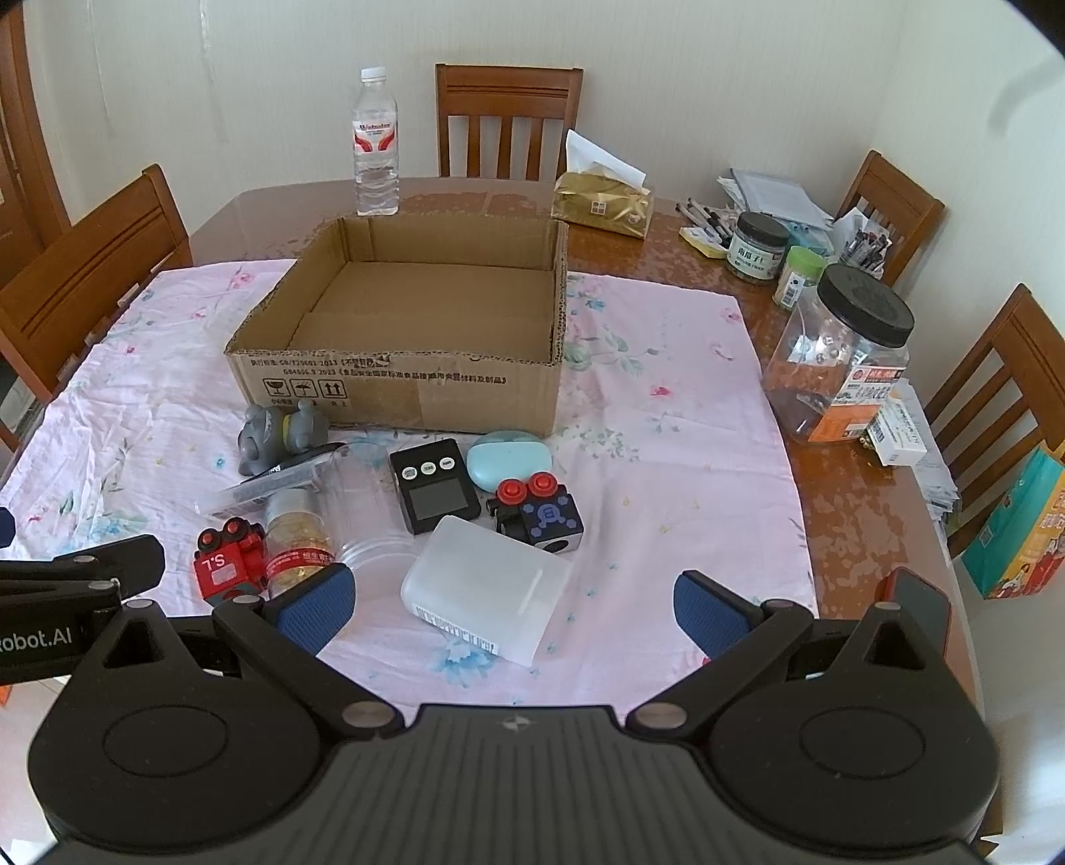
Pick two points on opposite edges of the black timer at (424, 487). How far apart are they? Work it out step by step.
Actual span ≈ 5.0 cm
Edge pixels: (399, 495), (468, 476)
Span in pixels = √((468 − 399)² + (495 − 476)²) = 72 px
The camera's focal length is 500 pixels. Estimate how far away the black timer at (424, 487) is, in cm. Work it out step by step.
Distance from the camera = focal length × actual span / span in pixels = 500 × 5.0 / 72 = 34.7 cm
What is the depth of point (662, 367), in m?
0.439
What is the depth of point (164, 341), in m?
0.437
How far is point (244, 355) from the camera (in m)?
0.318
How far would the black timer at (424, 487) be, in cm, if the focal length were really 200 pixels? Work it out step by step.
Distance from the camera = focal length × actual span / span in pixels = 200 × 5.0 / 72 = 13.9 cm
